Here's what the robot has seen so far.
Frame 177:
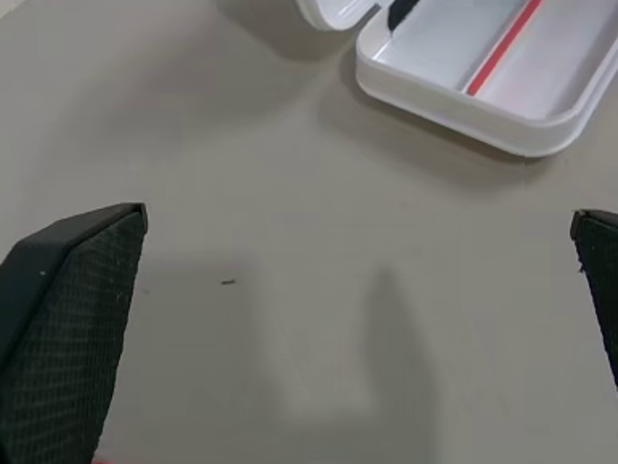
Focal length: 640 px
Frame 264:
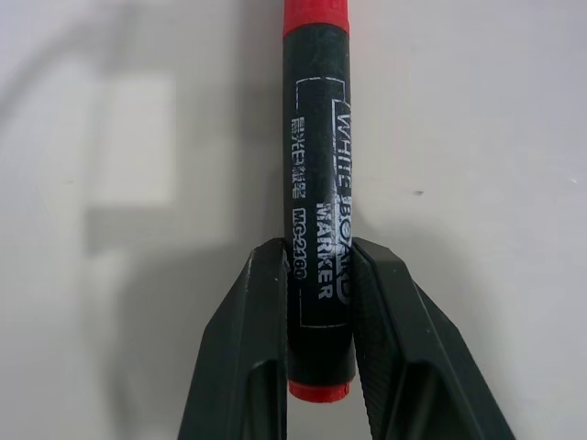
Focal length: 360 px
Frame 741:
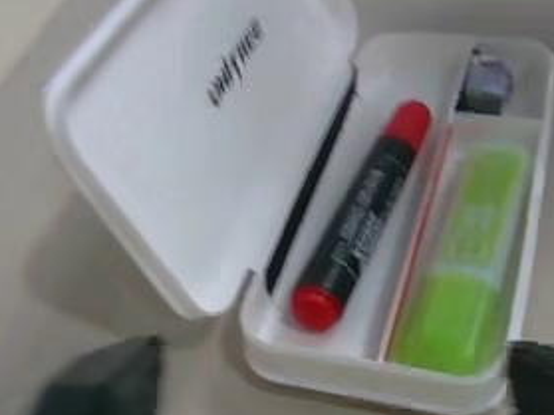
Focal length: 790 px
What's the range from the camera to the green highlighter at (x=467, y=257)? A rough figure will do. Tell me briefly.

The depth is 0.25 m.

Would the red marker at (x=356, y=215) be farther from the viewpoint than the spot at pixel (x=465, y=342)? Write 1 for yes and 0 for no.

1

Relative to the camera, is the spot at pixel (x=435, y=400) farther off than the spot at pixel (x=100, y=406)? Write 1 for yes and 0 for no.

1

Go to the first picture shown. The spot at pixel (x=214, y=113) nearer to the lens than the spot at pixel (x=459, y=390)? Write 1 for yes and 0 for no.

0

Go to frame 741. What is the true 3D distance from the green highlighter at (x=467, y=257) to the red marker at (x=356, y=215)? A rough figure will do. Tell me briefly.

My estimate is 0.04 m.

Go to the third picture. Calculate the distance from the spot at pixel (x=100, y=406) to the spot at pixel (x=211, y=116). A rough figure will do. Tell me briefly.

About 0.20 m, straight-line.

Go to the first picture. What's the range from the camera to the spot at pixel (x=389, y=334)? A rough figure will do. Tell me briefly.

Approximately 0.21 m.

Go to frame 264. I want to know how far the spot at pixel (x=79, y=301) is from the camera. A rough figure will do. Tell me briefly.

0.11 m.

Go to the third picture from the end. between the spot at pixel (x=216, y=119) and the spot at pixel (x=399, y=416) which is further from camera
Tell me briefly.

The spot at pixel (x=216, y=119), I'd say.

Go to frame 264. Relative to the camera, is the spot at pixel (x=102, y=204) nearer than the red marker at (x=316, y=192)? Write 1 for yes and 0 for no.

0

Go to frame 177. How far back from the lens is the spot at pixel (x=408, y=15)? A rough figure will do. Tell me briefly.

That's 0.27 m.

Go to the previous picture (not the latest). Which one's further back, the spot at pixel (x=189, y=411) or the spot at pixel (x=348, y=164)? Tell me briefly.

It's the spot at pixel (x=348, y=164).

